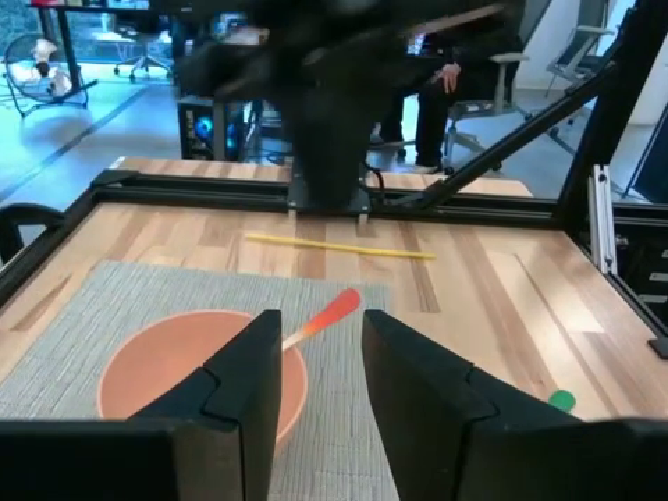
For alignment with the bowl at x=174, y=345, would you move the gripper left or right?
left
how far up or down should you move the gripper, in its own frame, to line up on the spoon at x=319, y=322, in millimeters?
121 down
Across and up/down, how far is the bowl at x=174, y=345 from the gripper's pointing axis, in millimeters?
103 left and 144 down
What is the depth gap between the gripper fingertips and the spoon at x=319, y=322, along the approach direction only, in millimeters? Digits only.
229
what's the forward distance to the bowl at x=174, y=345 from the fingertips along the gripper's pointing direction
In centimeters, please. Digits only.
23
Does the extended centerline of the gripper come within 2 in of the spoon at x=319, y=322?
no
